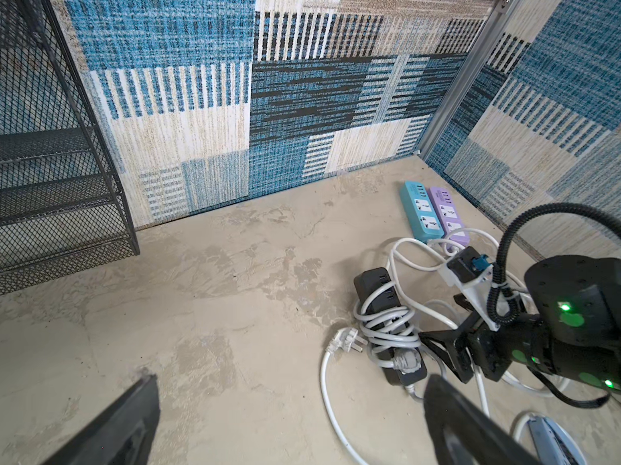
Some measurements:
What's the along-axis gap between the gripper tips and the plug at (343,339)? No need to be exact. 9 inches forward.
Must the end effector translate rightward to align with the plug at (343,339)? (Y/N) Y
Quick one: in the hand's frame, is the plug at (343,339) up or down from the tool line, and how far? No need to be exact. 9 inches down.
